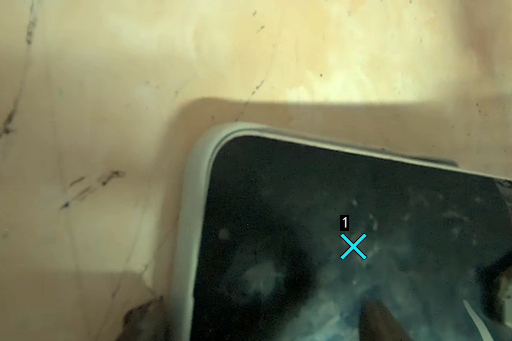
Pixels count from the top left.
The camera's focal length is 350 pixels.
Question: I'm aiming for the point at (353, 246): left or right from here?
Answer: right

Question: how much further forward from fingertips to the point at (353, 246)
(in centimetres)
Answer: 2.5

